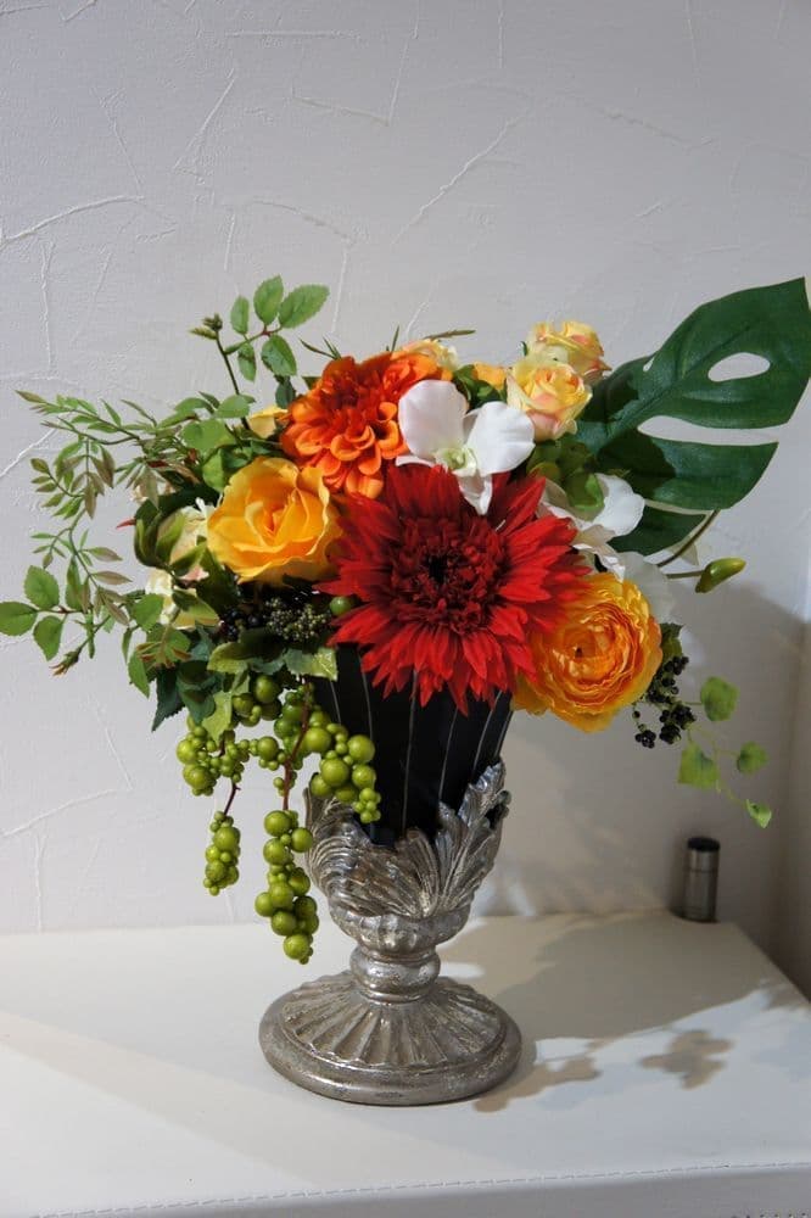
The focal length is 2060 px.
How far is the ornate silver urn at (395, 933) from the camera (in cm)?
106.7
